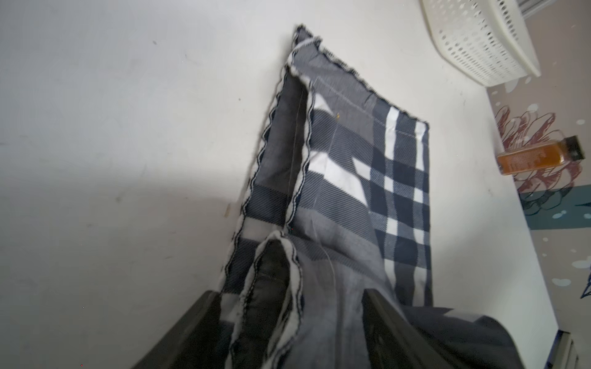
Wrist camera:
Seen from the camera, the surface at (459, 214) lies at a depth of 0.290m.
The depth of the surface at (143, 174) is 0.104m.
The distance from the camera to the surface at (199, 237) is 0.112m.
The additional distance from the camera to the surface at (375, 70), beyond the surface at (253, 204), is 0.114m.
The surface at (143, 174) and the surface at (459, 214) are 0.364m apart.
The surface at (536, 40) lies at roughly 0.499m from the camera.
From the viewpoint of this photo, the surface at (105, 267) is 0.090m away.
